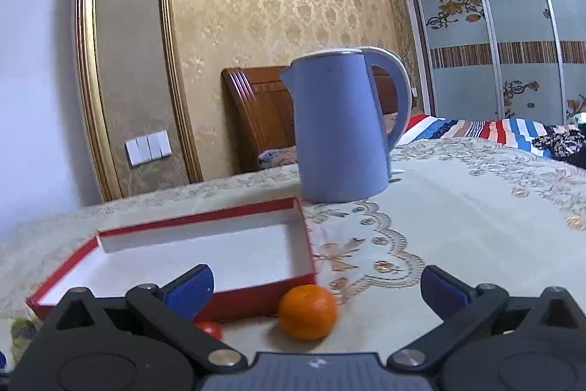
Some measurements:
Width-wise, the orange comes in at 4.4 centimeters.
